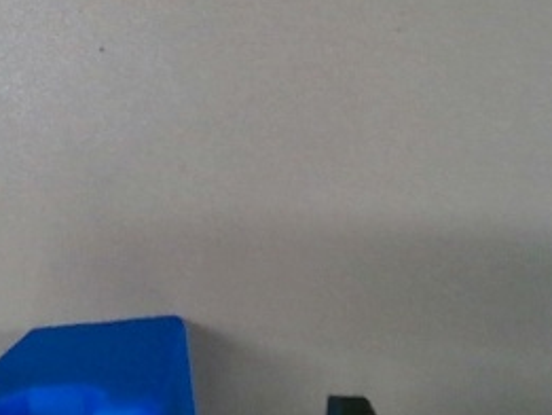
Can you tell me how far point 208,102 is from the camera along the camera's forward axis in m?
0.235

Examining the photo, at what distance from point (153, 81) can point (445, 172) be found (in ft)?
0.285

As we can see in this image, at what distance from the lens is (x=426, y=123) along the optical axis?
23.9 cm

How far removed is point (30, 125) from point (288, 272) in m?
0.086

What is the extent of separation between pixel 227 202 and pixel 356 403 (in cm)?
10.3

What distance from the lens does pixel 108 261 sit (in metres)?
0.237

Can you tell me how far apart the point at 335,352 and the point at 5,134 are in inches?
4.50

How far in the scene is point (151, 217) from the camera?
9.32 inches

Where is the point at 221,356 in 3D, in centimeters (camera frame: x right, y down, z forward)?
(-1.6, 4.2, 24.0)

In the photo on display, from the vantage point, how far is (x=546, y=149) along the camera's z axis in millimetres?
241

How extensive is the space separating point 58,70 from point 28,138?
2.2 cm

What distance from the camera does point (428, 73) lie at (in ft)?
0.780

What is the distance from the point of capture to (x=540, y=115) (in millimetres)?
240

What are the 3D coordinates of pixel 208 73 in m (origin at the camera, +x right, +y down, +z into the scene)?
(-0.020, -0.039, 0.235)

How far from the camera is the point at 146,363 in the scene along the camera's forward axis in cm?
19.2

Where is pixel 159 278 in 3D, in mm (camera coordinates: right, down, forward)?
(-34, 20, 238)

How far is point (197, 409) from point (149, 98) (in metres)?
0.091

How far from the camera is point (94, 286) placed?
237mm
